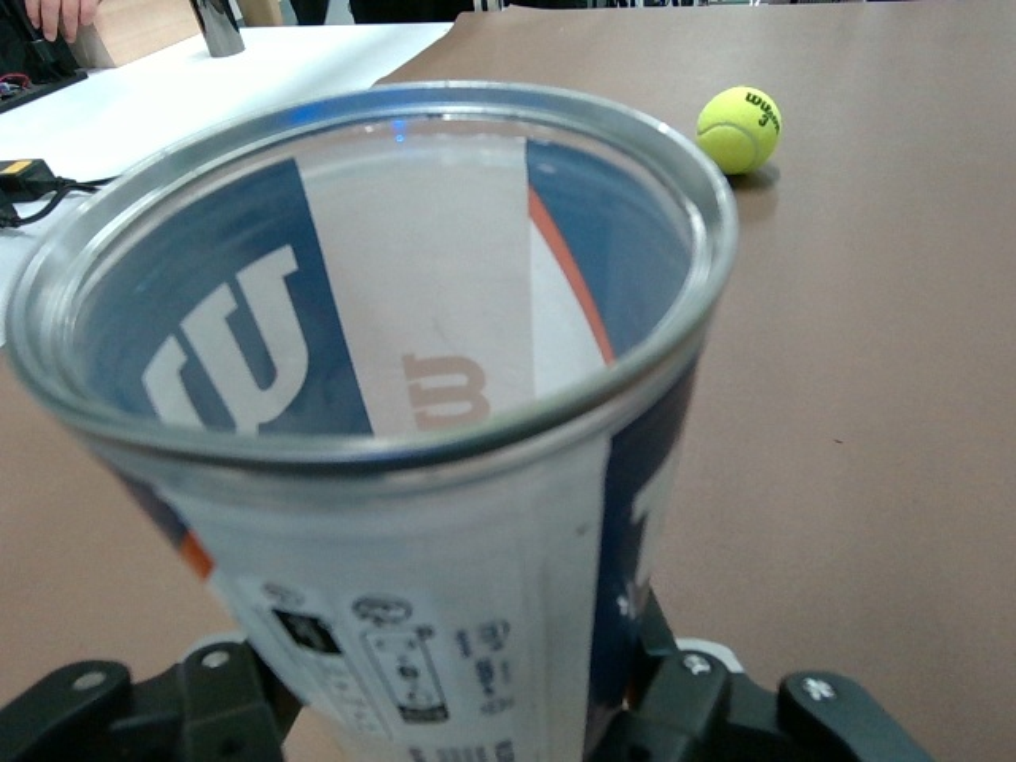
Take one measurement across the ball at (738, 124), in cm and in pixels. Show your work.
Actual size ≈ 6.6 cm
Opposite edges: (715, 98), (767, 158)
Size in pixels = √((767 - 715)² + (158 - 98)²) = 79 px
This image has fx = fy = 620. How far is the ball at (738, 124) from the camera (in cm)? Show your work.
Depth = focal length · actual size / size in pixels = 620 · 6.6 / 79 = 51.8 cm
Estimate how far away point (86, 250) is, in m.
0.099
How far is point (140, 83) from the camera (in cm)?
108.7
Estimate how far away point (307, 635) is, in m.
0.086
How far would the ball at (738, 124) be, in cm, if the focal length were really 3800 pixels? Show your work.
Depth = focal length · actual size / size in pixels = 3800 · 6.6 / 79 = 317.5 cm
